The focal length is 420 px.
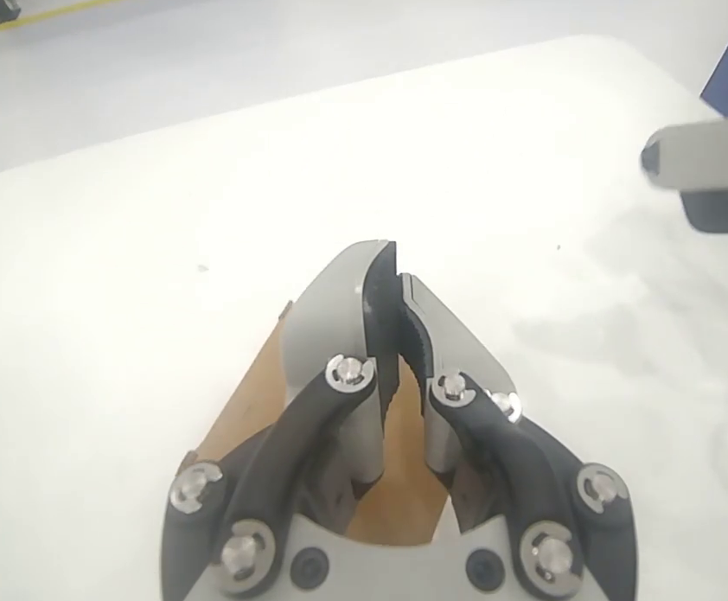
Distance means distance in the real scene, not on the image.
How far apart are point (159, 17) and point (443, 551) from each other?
105.48 inches

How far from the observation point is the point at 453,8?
187.8cm

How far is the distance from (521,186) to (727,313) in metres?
0.166

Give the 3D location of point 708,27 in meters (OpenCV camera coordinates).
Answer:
(1.592, -1.267, 1.652)

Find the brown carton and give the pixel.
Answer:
[245, 403]

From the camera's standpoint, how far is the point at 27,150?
1.566 meters

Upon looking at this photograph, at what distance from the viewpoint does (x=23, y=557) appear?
21.8 cm

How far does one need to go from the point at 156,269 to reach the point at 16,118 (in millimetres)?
2009

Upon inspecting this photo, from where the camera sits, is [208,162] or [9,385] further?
[208,162]

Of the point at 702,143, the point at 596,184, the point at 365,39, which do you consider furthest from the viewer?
the point at 365,39

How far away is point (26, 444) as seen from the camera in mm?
250

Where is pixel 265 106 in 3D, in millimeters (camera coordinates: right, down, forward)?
(-96, -187, 400)

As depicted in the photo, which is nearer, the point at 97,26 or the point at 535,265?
the point at 535,265

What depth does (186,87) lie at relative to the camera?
169.0cm

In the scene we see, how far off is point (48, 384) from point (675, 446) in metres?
0.369

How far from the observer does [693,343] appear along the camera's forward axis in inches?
9.23

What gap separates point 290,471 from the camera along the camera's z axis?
72 millimetres

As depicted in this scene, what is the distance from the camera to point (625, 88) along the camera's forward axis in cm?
37.3
